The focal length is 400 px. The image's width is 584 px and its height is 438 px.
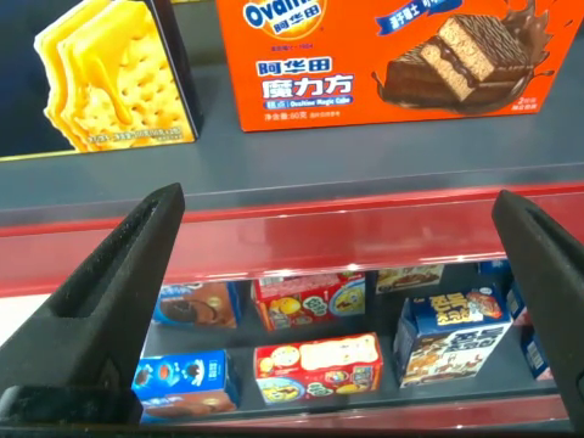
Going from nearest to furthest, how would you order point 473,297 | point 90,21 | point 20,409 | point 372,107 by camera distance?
point 20,409 < point 90,21 < point 372,107 < point 473,297

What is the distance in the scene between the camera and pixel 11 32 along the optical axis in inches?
6.93

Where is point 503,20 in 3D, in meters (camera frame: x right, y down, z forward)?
(0.100, -0.094, 0.186)

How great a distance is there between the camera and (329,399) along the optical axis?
1.571ft

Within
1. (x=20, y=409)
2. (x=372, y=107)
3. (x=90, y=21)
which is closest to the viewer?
(x=20, y=409)

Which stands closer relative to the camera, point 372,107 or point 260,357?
point 372,107

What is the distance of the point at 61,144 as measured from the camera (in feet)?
0.72

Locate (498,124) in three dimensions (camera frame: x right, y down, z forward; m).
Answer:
(0.116, -0.053, 0.221)

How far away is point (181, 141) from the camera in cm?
22.7

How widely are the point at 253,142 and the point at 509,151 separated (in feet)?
0.45

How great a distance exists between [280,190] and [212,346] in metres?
0.39

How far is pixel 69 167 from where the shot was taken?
0.22 metres

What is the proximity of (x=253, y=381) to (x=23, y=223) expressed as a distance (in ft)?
1.18

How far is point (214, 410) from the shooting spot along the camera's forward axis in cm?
46.2

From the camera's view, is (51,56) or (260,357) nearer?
(51,56)

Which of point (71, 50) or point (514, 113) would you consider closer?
point (71, 50)

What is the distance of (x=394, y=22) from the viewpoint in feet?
0.61

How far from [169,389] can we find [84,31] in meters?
0.36

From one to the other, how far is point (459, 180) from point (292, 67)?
101mm

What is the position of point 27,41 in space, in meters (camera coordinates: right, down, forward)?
(-0.115, -0.077, 0.179)

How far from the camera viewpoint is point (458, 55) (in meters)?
0.20

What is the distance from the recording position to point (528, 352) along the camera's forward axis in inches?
19.26

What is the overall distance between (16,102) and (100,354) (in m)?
0.18
